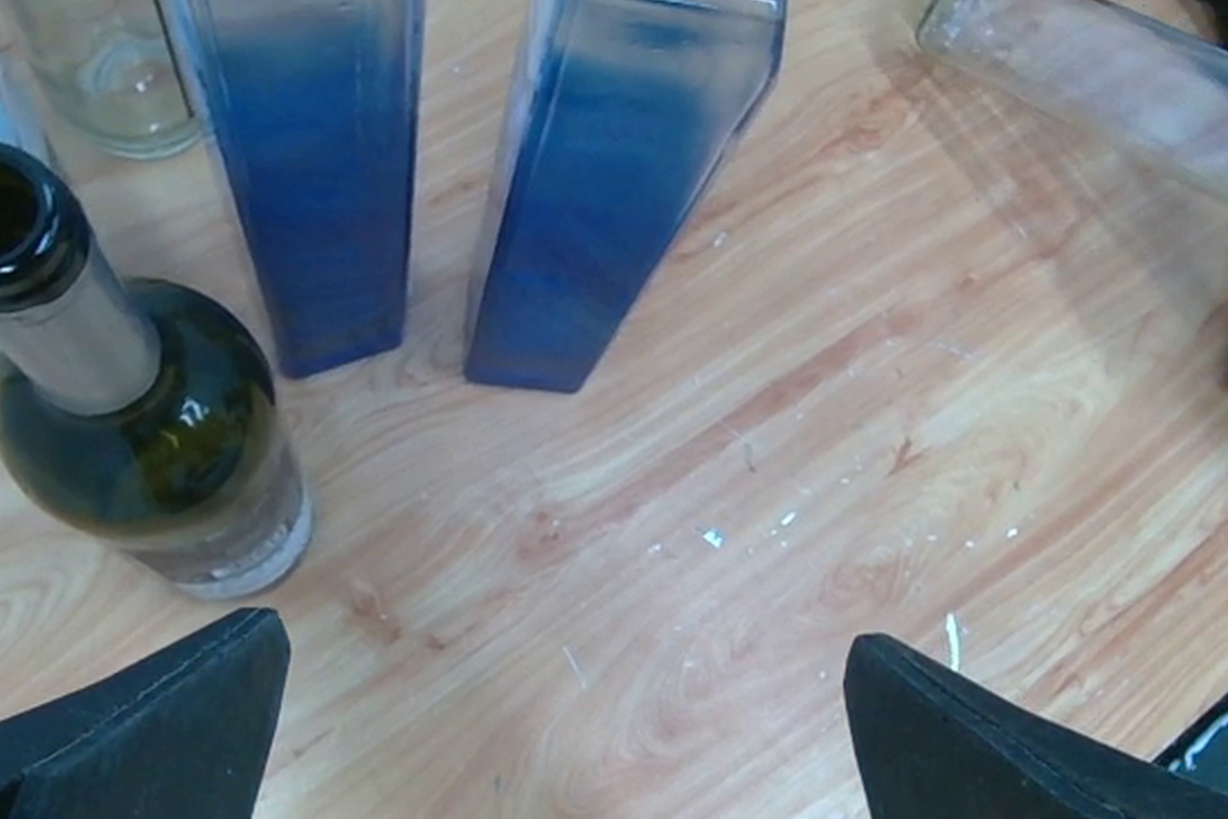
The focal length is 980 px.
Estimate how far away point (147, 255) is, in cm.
45.6
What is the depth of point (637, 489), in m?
0.48
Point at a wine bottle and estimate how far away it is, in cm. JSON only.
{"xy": [140, 442], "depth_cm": 24.0}
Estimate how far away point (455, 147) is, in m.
0.49
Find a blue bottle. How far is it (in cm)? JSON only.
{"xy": [300, 39], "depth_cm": 23.7}
